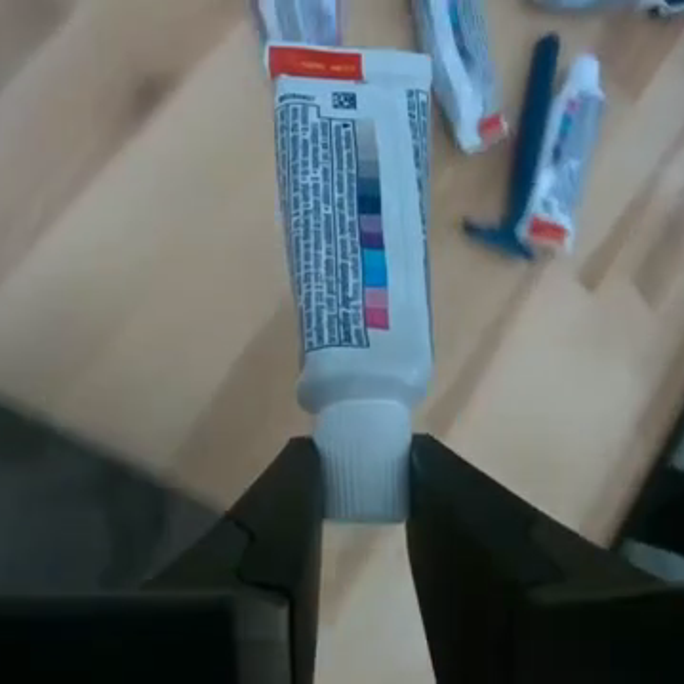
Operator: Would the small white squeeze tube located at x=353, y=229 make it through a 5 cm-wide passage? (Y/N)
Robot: Y
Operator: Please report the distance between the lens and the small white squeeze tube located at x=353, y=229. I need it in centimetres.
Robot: 13.2 cm
